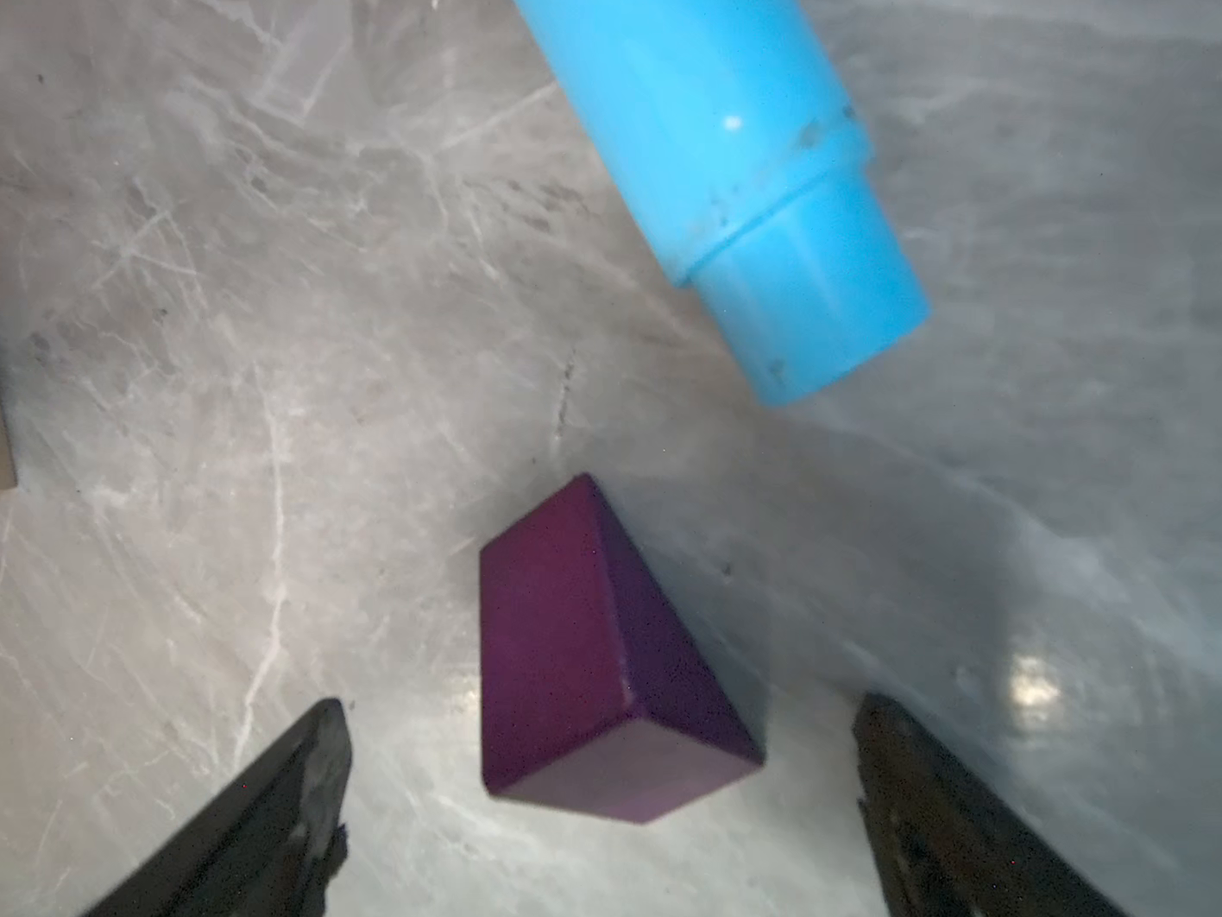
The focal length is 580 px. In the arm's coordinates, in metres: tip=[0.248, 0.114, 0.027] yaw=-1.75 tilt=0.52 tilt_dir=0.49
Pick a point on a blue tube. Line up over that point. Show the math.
Blue tube: at (693, 69)
Where the gripper would land: (597, 729)
Gap right in the image ≈ 0.017 m
Gap up in the image ≈ 0.089 m
Image right, in the arm's axes = (cos(yaw), sin(yaw)) = (cos(-1.75), sin(-1.75)) = (-0.178, -0.984)
Image up, in the arm's axes = (-sin(yaw), cos(yaw)) = (0.984, -0.178)
Move = gap right × image right + gap up × image up = 0.017 × (-0.178, -0.984) + 0.089 × (0.984, -0.178) = (0.085, -0.033) m
New position = tip + move = (0.248, 0.114) + (0.085, -0.033) = (0.333, 0.081) m
Length of the move = √(0.085² + (-0.033)²) = 0.091 m
Already lined up (within 0.02 m)? 0.091 ≥ 0.02, so no
